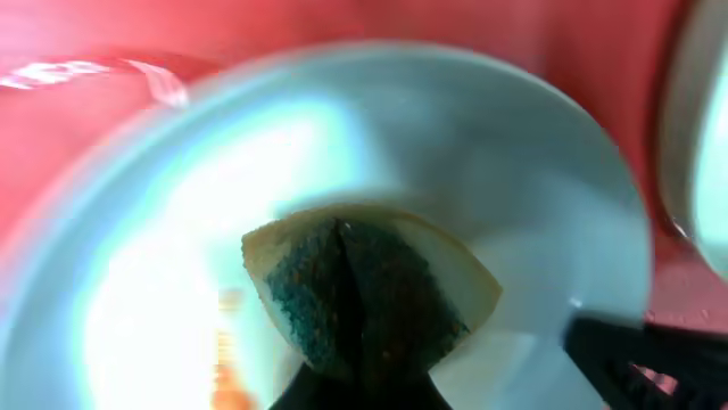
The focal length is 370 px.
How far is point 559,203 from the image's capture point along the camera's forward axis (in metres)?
0.115

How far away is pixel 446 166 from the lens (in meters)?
0.107

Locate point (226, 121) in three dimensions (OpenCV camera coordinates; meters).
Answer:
(-0.033, -0.020, 0.089)

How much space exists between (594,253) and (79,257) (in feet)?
0.497

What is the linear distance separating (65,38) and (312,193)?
0.062 m

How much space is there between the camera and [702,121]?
103mm

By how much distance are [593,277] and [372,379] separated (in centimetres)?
10.0

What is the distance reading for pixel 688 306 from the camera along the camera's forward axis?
0.543 feet

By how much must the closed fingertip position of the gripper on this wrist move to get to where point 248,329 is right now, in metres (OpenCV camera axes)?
(-0.034, 0.003, 0.013)

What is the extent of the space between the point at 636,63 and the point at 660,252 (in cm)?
7.9

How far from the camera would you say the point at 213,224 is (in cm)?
9.6

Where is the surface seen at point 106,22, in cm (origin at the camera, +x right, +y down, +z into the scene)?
(-5.5, -3.9, 7.7)

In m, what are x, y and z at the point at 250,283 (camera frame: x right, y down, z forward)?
(-0.032, 0.022, 0.104)

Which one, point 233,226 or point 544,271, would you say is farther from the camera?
point 544,271

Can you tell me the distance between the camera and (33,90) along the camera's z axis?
77 mm

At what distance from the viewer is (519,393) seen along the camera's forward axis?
0.138 m

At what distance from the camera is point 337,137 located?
0.319ft

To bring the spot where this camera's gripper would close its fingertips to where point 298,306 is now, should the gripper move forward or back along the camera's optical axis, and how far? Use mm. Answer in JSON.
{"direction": "back", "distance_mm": 23}

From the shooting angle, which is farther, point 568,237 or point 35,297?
point 568,237

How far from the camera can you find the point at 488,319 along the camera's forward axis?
0.131 m

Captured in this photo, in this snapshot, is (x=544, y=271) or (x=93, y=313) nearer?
(x=93, y=313)

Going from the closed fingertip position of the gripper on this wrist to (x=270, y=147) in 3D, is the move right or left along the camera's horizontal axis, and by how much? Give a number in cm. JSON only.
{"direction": "left", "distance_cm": 2.3}

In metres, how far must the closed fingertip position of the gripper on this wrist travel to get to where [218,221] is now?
0.048

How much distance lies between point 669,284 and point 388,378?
15.6cm
